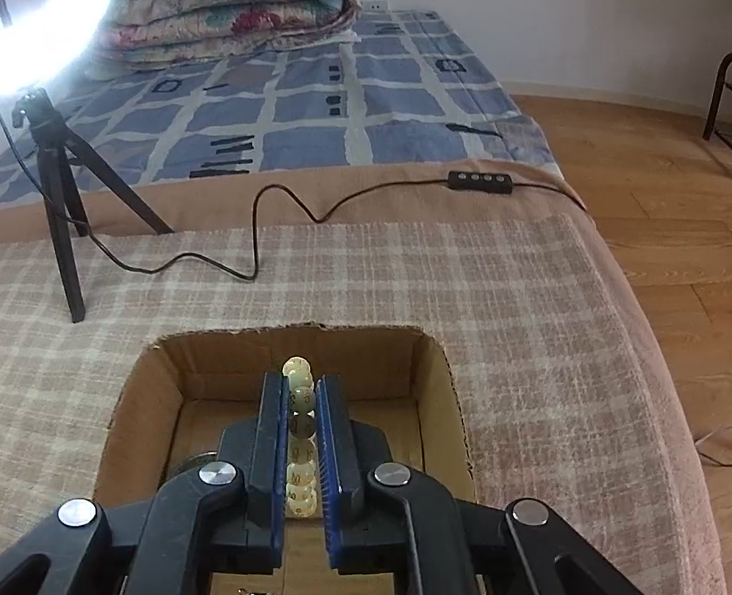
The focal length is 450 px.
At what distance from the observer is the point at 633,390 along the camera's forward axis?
27.3cm

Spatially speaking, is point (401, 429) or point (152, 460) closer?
point (152, 460)

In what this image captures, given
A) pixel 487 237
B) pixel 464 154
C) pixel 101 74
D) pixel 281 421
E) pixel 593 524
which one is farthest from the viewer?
pixel 101 74

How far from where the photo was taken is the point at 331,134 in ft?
1.952

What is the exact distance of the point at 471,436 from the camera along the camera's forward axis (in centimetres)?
27.0

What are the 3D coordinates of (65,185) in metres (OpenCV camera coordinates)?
(-0.265, -0.098, 0.329)

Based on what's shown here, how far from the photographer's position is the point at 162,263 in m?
0.390

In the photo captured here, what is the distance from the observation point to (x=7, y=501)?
0.718 ft

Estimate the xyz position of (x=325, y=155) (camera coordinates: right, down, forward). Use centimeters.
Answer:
(-4.8, -17.8, 54.9)

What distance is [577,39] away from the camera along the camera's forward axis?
1309mm

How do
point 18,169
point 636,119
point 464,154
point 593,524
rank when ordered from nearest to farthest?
point 593,524 < point 464,154 < point 18,169 < point 636,119

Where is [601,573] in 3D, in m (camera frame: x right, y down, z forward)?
(0.042, 0.046, 0.059)

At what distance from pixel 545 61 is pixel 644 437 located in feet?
5.030

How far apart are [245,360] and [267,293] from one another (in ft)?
0.362

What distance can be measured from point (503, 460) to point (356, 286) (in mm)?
179

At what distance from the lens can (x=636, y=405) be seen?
0.265 m

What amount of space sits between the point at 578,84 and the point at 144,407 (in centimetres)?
174.6

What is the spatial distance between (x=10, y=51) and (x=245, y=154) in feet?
1.187

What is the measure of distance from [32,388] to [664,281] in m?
1.066

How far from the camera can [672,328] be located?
74.1 cm

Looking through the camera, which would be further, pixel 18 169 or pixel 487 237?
pixel 18 169

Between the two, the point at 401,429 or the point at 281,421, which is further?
the point at 401,429

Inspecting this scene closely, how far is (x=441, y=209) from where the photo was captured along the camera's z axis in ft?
1.428
